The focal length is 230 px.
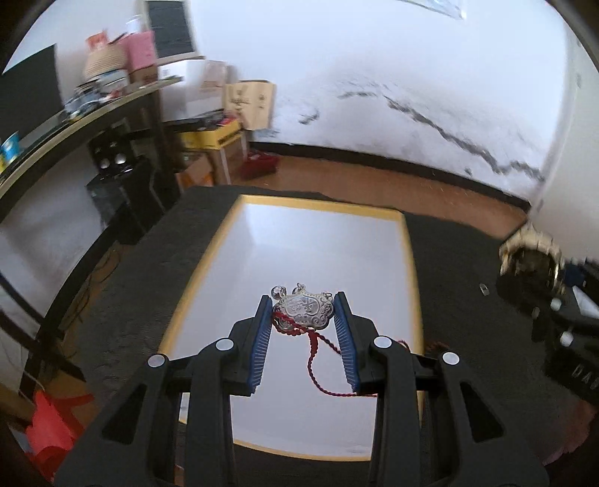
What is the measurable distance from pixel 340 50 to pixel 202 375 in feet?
5.124

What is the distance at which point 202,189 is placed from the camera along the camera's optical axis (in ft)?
1.815

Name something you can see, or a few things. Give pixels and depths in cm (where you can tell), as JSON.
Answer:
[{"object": "watch", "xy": [532, 255]}, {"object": "silver lock pendant", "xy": [304, 308], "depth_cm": 11.8}, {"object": "yellow-rimmed box", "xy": [322, 210], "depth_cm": 33.2}]

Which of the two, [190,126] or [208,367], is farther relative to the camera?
[190,126]

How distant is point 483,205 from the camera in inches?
50.11

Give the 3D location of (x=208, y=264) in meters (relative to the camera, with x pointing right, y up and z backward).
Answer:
(-0.111, -0.026, -0.262)

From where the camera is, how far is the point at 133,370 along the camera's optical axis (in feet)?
0.773

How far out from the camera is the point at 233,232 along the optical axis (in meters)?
0.321

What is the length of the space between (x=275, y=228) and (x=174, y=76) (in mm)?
793

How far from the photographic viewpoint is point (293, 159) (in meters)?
1.609

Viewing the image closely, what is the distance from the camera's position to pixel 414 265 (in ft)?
1.243

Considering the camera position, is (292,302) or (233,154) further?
(233,154)

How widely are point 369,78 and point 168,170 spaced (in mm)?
1244

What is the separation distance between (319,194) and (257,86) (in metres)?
1.120

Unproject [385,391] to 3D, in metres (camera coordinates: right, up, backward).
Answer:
(0.025, -0.043, -0.053)

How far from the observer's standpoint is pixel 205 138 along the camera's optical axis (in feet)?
3.574

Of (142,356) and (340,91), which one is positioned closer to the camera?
(142,356)

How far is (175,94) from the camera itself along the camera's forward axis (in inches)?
34.64
